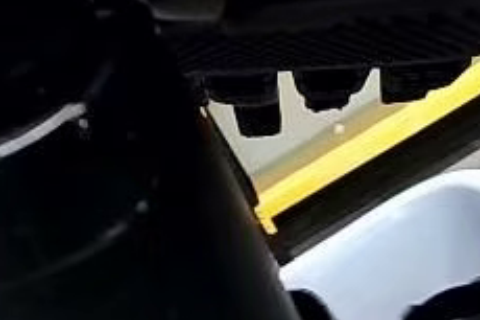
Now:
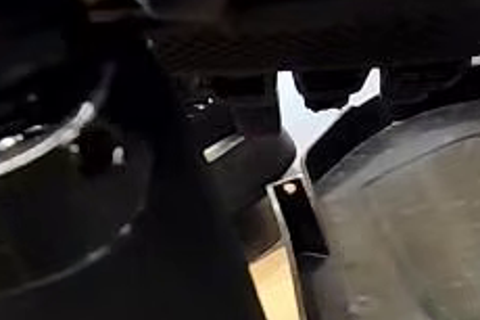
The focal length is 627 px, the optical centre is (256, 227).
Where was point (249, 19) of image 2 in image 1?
on the gripper
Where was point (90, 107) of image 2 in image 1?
moved
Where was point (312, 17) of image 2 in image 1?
on the gripper
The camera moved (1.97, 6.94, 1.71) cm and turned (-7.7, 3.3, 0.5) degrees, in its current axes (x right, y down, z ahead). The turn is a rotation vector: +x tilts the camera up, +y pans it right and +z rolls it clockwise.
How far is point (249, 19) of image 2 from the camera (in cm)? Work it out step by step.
Match in image 1: it moves with the camera, so can't triangulate
Depth ~ 6.3 cm
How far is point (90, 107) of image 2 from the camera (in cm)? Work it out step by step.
Match in image 1: it moved, so can't triangulate
Depth ~ 6.2 cm
